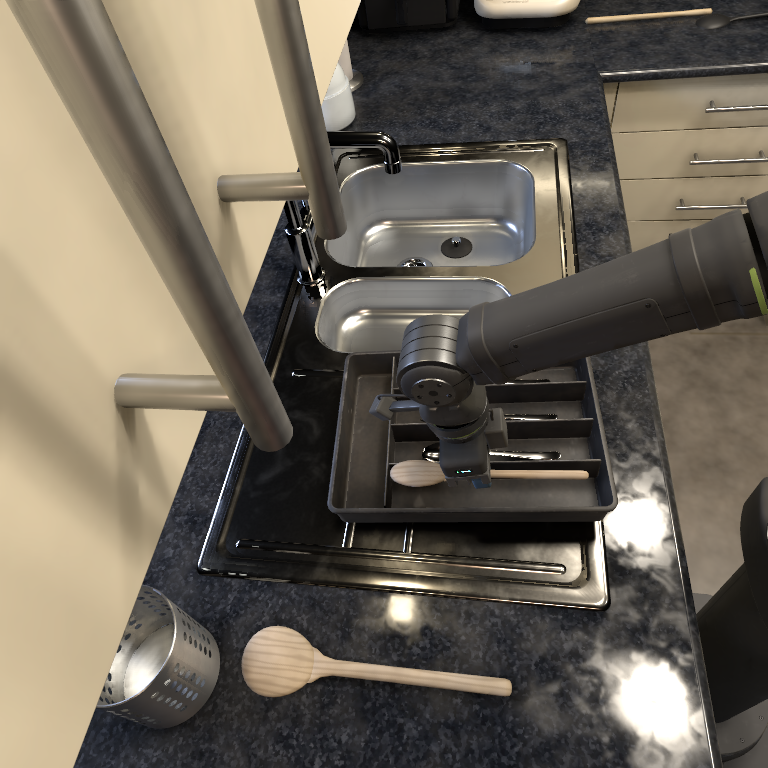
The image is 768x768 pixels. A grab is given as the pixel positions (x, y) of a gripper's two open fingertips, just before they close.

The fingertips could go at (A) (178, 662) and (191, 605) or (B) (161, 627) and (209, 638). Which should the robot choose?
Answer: B

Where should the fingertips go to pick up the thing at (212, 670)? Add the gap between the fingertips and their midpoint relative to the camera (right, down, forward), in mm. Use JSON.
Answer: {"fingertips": [[171, 630], [197, 619]], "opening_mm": 29, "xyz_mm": [-214, 259, 642]}

